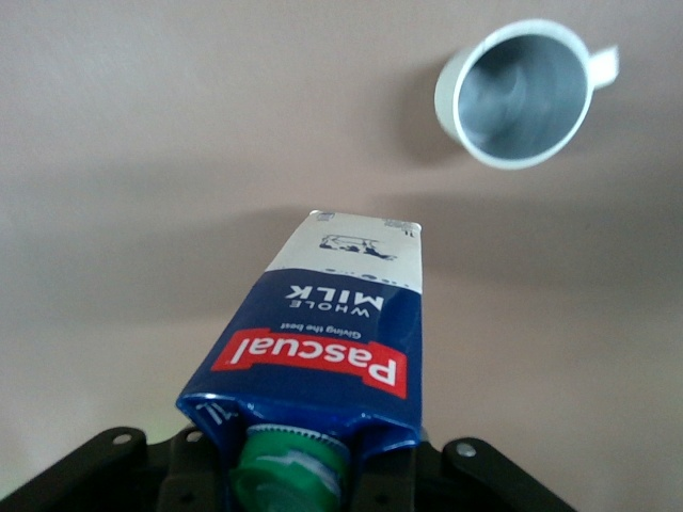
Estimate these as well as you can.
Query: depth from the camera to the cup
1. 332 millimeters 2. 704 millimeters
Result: 1
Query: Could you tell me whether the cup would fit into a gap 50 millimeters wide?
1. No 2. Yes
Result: 1
